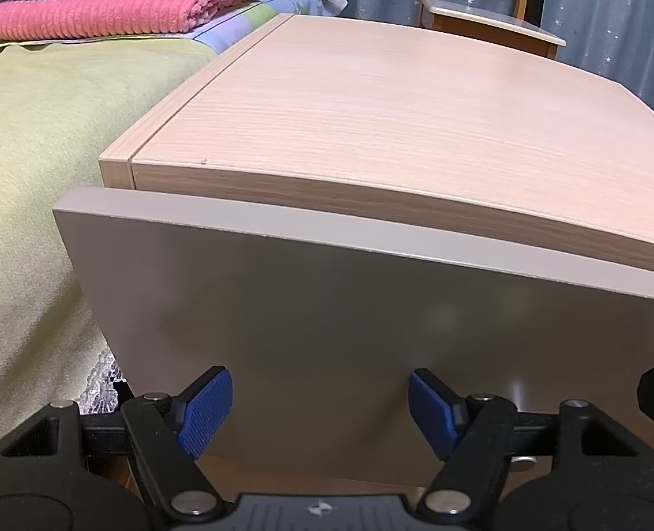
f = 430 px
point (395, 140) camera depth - 182 mm.
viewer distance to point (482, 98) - 240 mm.
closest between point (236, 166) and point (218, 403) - Point (218, 403).
